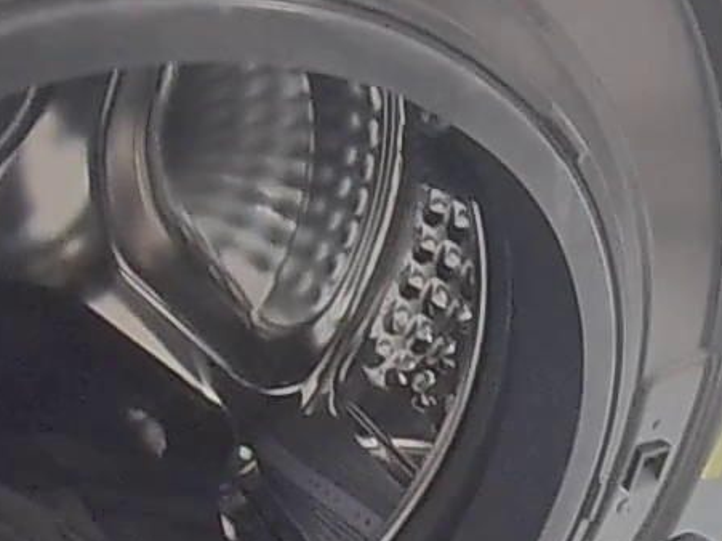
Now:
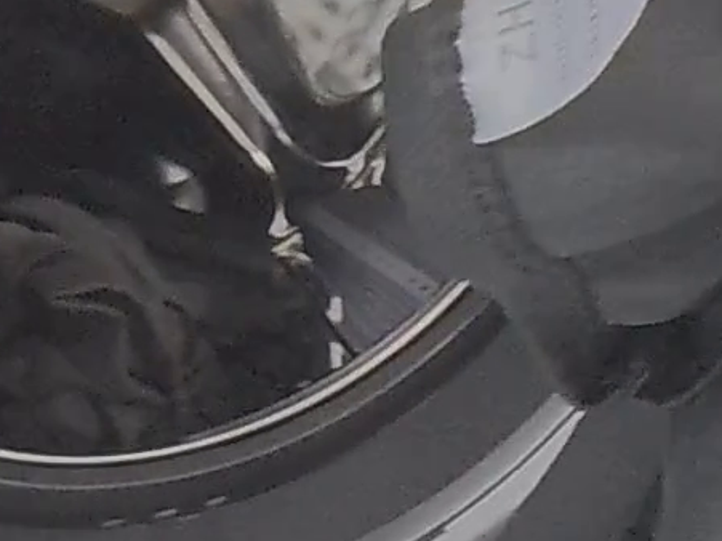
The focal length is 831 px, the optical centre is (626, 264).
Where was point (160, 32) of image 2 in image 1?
[98, 298]
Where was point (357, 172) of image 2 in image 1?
[309, 397]
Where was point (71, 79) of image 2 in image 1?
[18, 346]
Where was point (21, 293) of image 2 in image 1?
out of view
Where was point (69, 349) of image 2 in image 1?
out of view
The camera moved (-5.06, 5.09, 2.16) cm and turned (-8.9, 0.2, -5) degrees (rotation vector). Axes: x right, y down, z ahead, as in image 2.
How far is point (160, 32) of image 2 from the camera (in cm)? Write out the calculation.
Same point in image 1: (98, 298)
Lens distortion: too large to triangulate
Depth ≈ 40.7 cm
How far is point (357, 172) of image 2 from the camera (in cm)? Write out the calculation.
Same point in image 1: (309, 397)
Lens distortion: too large to triangulate
Depth ≈ 55.1 cm
